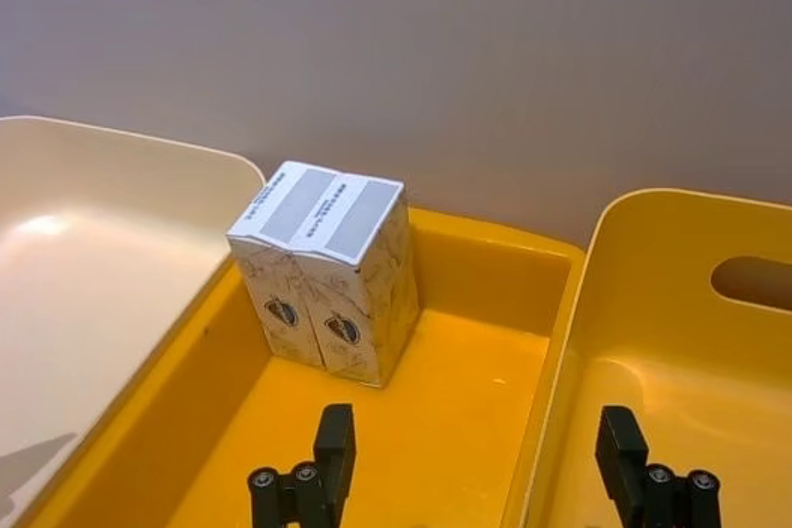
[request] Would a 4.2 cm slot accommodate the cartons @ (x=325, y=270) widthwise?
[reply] Nope.
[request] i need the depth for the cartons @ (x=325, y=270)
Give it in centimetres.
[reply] 26.9 cm.
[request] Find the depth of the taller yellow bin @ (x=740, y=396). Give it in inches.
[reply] 12.7 in.
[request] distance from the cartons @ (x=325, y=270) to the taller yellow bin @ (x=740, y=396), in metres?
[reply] 0.233 m.
